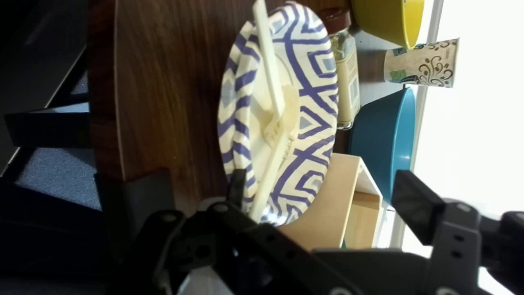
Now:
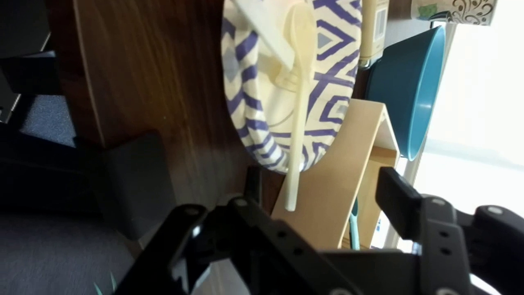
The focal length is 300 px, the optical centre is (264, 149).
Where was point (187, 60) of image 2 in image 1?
[195, 110]
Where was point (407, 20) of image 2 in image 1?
[381, 83]
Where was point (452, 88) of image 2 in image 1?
[430, 143]
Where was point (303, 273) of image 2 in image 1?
on the gripper
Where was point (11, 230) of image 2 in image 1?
out of view
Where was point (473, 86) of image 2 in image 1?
[448, 141]
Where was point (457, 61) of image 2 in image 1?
[431, 119]
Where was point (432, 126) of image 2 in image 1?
hidden
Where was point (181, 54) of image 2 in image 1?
[190, 105]
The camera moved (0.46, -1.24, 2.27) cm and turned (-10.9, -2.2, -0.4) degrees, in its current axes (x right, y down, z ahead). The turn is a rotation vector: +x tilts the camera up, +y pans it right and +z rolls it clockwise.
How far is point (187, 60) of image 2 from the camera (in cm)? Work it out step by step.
Match in image 1: (195, 110)
Lens distortion: small
Corrected for the turn = (195, 110) rotated by (10.9, 2.2, 0.4) degrees = (205, 50)
Shift in x = 205 - 187 = 18 px
Pixels from centre = 205 - 264 = -59 px
Depth = (focal length × move right - pixels from centre × move ahead) / shift = (300 × 0.46 - (-59) × 2.27) / 18 = (138 - (-133.93)) / 18 = 271.93 / 18 = 15.1 cm
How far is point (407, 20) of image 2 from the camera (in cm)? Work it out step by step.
Match in image 1: (381, 83)
Lens distortion: small
Corrected for the turn = (381, 83) rotated by (10.9, 2.2, 0.4) degrees = (403, 19)
Shift in x = 403 - 407 = -4 px, too small to triangulate
Estimated depth ≈ 49.3 cm
